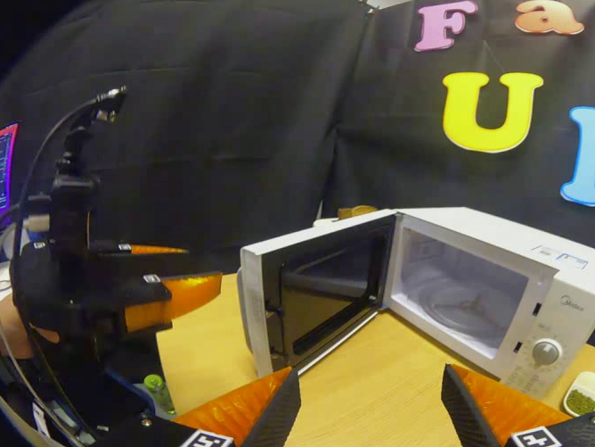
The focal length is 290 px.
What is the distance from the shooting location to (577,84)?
0.42 meters

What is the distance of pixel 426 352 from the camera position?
1.331 feet

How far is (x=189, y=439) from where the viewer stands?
65 mm

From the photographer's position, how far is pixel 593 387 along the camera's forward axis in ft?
0.66

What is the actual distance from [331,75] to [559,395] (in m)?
1.49

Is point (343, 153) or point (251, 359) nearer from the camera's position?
point (251, 359)

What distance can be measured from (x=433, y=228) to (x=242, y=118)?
114.9 cm

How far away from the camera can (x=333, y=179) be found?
3.858 ft

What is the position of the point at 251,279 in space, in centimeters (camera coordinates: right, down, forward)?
(-5.2, 6.8, 30.7)

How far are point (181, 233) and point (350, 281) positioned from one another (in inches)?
36.14

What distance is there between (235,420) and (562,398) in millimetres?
518

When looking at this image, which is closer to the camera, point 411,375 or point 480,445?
point 480,445

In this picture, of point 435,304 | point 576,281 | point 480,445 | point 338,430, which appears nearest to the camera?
point 480,445

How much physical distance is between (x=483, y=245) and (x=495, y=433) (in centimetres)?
35.3

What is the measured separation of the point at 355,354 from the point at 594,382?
1.532 feet

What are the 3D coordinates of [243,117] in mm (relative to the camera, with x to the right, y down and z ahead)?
(-284, -575, 1287)

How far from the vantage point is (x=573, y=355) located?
0.19 metres

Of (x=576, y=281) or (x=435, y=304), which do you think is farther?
(x=435, y=304)

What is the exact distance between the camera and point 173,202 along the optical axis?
44.89 inches

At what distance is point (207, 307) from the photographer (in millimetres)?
560

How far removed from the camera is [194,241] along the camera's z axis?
3.885ft

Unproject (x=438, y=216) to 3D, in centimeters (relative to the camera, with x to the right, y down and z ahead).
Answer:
(27.0, -2.0, 50.4)

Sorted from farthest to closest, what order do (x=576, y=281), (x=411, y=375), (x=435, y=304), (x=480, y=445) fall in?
(x=435, y=304)
(x=411, y=375)
(x=576, y=281)
(x=480, y=445)
